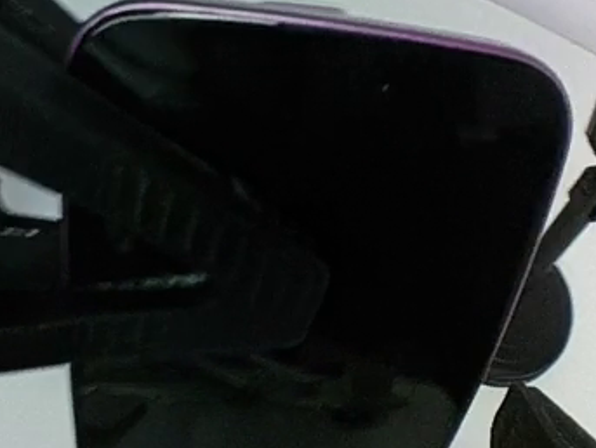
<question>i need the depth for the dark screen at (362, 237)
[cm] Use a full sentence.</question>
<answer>The dark screen at (362, 237) lies at roughly 9.9 cm from the camera.</answer>
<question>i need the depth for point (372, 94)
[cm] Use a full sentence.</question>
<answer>Point (372, 94) lies at roughly 8.8 cm from the camera.</answer>
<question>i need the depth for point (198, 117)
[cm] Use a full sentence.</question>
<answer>Point (198, 117) lies at roughly 8.6 cm from the camera.</answer>
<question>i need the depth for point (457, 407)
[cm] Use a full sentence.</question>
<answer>Point (457, 407) lies at roughly 12.4 cm from the camera.</answer>
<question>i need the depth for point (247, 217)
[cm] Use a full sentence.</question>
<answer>Point (247, 217) lies at roughly 7.9 cm from the camera.</answer>
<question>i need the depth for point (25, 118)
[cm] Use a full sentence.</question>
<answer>Point (25, 118) lies at roughly 6.4 cm from the camera.</answer>
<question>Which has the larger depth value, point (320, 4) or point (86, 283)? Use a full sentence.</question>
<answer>Of point (320, 4) and point (86, 283), the more distant from the viewpoint is point (320, 4).</answer>
